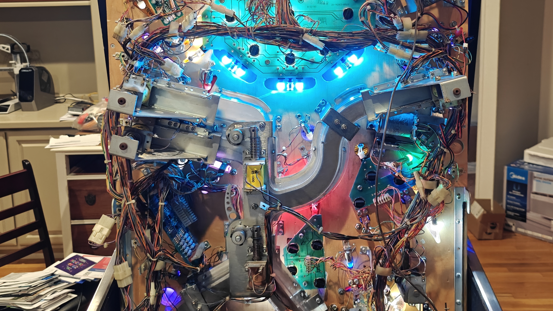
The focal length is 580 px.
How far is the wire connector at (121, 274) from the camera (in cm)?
94.4
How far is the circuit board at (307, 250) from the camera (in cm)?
96.6
